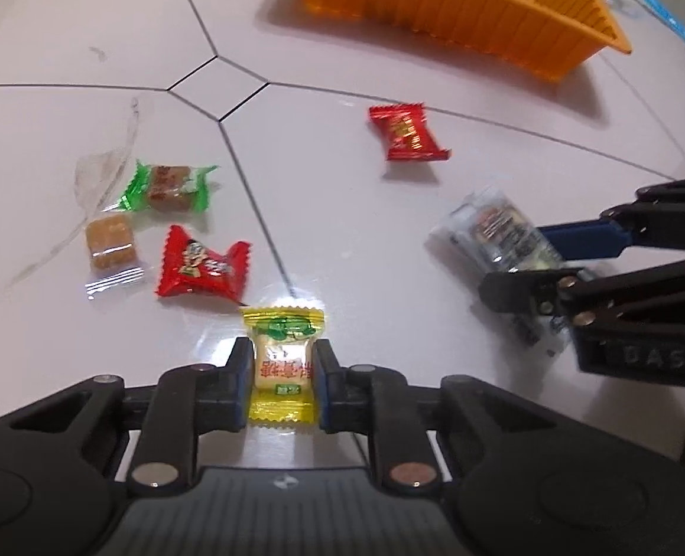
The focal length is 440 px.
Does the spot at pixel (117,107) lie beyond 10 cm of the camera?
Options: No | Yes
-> Yes
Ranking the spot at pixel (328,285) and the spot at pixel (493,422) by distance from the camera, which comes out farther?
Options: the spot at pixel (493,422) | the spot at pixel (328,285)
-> the spot at pixel (328,285)
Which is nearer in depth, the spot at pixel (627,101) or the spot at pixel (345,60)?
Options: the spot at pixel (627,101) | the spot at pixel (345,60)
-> the spot at pixel (345,60)
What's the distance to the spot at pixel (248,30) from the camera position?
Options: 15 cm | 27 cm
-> 27 cm
